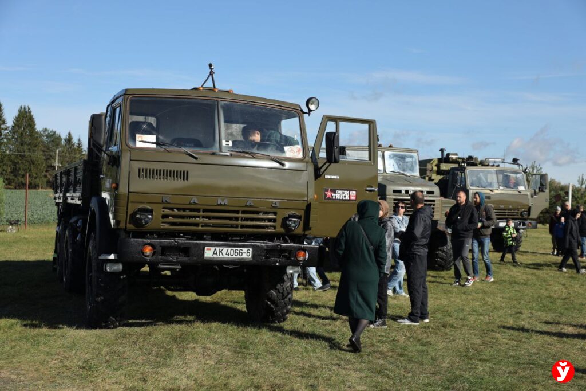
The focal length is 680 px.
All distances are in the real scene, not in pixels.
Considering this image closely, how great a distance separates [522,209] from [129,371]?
15.6 metres

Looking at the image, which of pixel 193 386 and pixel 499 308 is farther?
pixel 499 308

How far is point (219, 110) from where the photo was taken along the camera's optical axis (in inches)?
310

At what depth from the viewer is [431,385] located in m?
6.00

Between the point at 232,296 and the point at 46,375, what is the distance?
5.29 m

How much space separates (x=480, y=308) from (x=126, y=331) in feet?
18.0

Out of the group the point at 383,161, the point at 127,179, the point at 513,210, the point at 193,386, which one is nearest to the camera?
the point at 193,386

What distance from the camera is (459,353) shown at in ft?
24.1

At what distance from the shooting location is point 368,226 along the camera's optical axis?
7430mm

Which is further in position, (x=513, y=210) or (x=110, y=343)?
(x=513, y=210)

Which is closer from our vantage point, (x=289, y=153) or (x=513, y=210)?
(x=289, y=153)

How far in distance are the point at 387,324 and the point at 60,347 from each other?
4113 mm

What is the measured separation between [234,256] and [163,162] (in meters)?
1.28

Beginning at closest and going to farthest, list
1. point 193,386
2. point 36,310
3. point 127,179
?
point 193,386 → point 127,179 → point 36,310

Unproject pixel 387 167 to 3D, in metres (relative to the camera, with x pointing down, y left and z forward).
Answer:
(-0.66, -2.25, 16.11)

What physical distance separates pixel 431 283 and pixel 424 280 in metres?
4.70

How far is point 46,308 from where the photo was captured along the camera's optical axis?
31.7 feet

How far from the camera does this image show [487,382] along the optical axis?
242 inches

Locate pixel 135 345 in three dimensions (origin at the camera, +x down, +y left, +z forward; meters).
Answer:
(1.58, 1.66, 7.16)

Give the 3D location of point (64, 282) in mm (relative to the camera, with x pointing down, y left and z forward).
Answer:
(1426, 3735, 11086)

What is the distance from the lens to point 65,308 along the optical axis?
31.4ft

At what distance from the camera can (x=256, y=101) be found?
8.11 m

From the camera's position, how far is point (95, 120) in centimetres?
794
